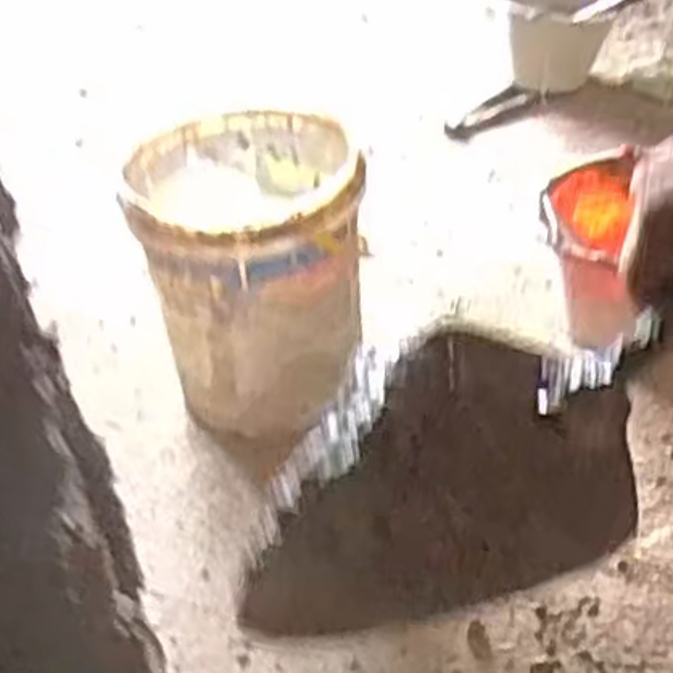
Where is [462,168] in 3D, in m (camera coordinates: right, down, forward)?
(0.246, -0.320, 2.163)

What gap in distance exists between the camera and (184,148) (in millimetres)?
1594

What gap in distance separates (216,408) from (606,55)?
1.333 m

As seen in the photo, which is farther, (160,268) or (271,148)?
(271,148)

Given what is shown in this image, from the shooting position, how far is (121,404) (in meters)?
1.682

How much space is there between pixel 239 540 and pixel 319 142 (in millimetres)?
591

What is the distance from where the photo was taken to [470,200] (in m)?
2.062

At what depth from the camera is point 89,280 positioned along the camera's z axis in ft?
6.477

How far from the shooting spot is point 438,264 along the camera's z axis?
1.896 m

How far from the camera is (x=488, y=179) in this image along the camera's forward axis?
2.110 metres

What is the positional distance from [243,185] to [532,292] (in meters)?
0.523

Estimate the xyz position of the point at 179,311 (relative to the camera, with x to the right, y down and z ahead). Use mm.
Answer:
(-214, -31, 1488)

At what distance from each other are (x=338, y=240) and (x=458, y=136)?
93.8cm

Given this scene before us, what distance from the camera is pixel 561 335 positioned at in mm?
1806

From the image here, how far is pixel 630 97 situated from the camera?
2.426m

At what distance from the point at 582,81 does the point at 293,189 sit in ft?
3.502

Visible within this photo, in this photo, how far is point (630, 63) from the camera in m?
2.463

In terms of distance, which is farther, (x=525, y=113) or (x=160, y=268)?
(x=525, y=113)

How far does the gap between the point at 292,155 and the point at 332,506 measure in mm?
1356

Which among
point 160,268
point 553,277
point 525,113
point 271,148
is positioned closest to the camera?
point 160,268

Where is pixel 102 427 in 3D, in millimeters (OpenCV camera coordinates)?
(-359, 141, 1649)

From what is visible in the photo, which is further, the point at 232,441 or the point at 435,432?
the point at 232,441

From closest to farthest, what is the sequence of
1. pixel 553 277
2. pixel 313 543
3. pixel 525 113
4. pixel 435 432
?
pixel 313 543 < pixel 435 432 < pixel 553 277 < pixel 525 113
